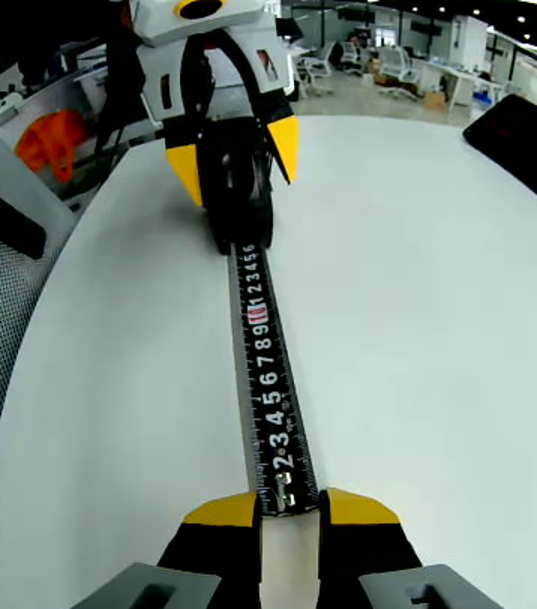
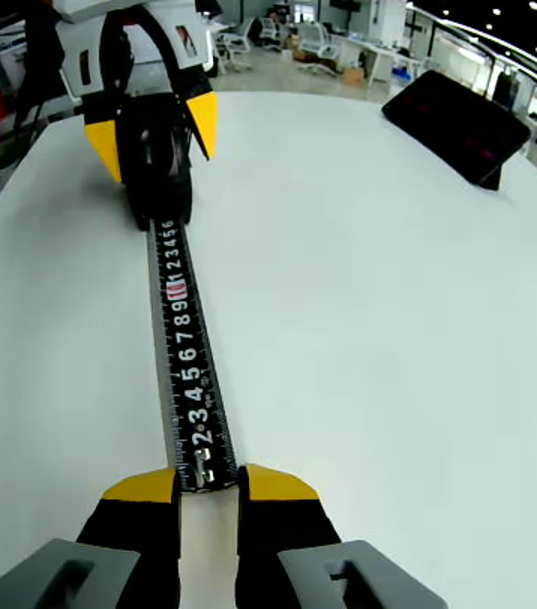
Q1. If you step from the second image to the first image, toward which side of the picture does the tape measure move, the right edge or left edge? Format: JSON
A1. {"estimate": "right edge"}

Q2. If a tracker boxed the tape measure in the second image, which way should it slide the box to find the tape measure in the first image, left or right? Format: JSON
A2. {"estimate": "right"}

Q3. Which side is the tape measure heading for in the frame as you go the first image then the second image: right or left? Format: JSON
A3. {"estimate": "left"}

